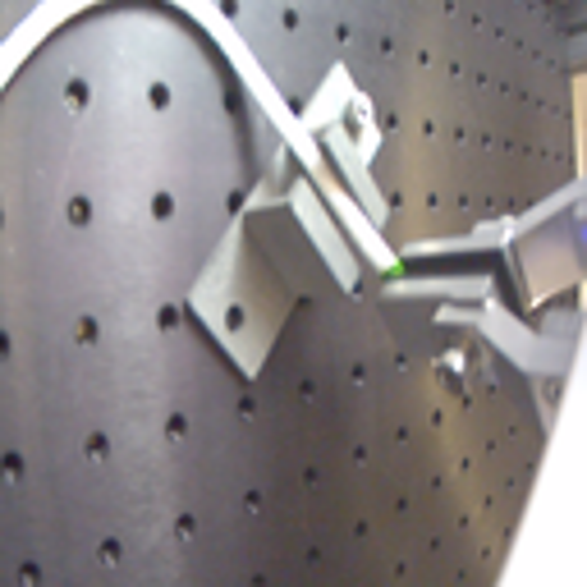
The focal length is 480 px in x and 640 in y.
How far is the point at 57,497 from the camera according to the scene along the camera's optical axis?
0.386 ft

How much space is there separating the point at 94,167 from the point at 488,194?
19.3cm

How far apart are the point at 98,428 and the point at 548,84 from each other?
1.008 ft

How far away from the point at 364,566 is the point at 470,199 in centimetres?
13.9

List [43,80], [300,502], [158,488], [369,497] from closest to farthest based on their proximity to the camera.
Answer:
[43,80] → [158,488] → [300,502] → [369,497]

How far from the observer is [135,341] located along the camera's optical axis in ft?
0.430

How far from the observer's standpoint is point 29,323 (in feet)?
0.371

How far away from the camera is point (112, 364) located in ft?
0.417

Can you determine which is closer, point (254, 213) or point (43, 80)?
point (43, 80)

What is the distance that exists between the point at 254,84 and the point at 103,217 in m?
0.053

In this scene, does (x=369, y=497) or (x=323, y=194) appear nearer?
(x=323, y=194)

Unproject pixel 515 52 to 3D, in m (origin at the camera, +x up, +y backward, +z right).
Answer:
(0.111, -0.257, 0.131)

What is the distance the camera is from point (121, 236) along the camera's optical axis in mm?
128

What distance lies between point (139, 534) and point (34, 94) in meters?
0.099

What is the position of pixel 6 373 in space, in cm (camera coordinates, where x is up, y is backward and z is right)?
(-1.5, -10.9, -7.6)

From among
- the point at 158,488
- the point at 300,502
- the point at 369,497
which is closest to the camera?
the point at 158,488

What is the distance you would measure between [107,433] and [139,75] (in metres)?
0.077

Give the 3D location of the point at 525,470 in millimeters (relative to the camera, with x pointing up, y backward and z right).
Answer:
(-83, -276, 144)

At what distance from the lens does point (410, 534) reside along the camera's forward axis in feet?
0.682

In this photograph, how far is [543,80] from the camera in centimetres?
28.0

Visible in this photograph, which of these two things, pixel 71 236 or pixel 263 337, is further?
pixel 263 337

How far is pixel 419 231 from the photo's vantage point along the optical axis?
0.203m

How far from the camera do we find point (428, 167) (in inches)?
8.09
